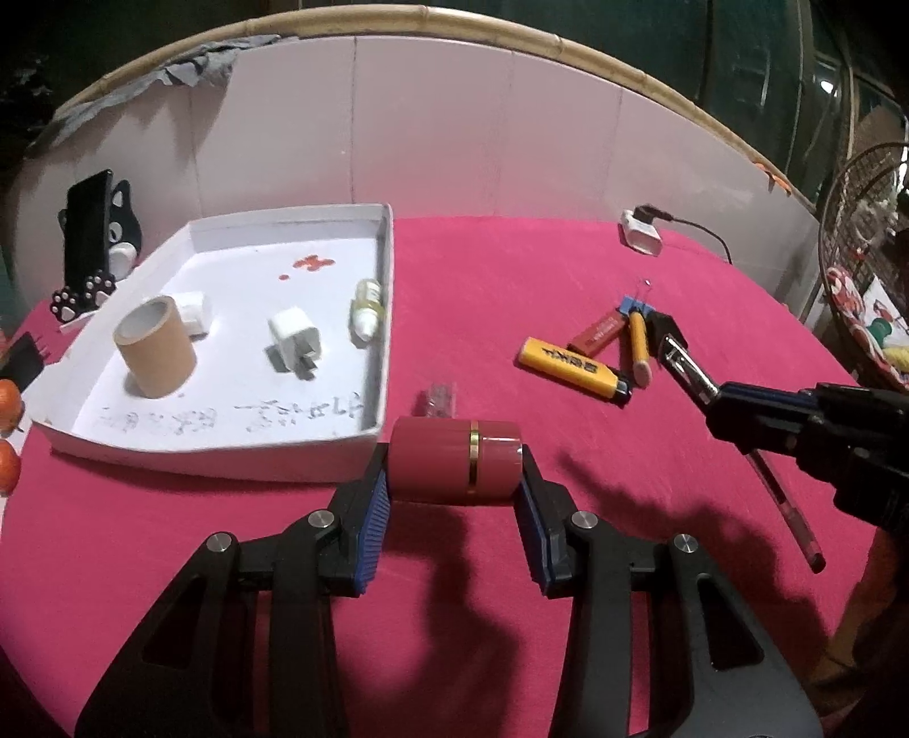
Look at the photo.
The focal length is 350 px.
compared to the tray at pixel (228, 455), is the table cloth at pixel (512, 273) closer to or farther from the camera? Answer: farther
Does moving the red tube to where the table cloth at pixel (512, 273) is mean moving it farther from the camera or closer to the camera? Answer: farther
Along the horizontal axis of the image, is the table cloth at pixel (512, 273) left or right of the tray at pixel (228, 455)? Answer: right
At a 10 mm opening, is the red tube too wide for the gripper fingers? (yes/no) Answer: Yes
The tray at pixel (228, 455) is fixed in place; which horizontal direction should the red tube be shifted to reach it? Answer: left
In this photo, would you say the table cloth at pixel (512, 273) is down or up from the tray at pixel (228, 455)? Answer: up
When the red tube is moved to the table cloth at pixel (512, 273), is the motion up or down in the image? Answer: up
